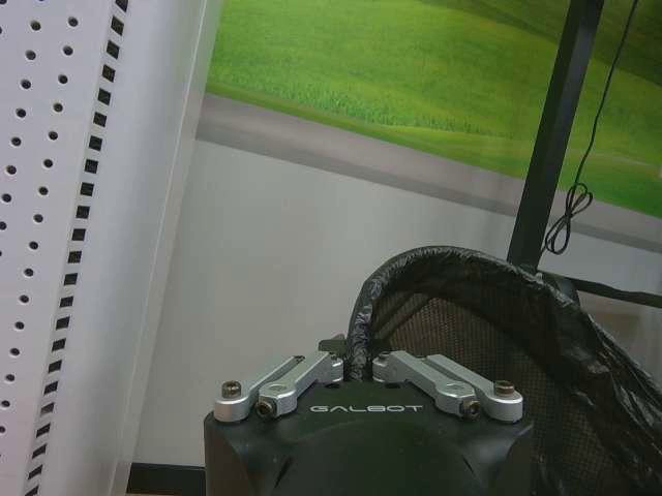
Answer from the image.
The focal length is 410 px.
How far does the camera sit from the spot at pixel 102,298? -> 263 millimeters
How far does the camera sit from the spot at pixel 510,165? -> 889 millimeters
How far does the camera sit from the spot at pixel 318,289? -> 820 millimeters
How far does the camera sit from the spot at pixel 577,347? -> 283 millimeters
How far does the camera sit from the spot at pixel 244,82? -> 743 millimeters
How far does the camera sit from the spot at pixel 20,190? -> 232 millimeters
